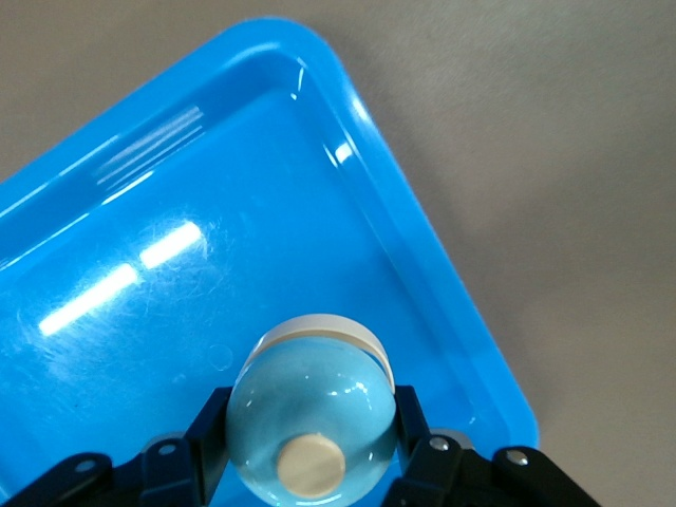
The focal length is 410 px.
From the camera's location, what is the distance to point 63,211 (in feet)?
0.699

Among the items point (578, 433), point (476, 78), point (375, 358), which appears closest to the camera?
point (375, 358)

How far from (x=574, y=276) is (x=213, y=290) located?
198 mm

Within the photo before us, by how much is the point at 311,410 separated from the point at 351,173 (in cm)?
12.4

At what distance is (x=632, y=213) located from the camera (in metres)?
0.212

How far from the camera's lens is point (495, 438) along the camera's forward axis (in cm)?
21.3

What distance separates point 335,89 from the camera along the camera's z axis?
17.8 centimetres

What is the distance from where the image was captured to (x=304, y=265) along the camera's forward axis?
0.223 meters

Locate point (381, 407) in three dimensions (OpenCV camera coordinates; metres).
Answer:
(0.013, 0.047, 0.126)

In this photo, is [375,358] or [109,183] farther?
[109,183]

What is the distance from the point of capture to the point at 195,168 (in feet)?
0.707

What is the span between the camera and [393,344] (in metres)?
0.228

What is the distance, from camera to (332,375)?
0.404 ft

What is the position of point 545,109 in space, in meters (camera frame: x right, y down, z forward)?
(0.104, -0.074, 0.205)

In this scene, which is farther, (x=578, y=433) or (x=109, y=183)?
(x=578, y=433)

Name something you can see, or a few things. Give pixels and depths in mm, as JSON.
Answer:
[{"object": "light-blue bell", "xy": [310, 421], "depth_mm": 118}]

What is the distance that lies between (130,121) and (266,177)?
0.067 metres

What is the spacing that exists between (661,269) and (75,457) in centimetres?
27.0
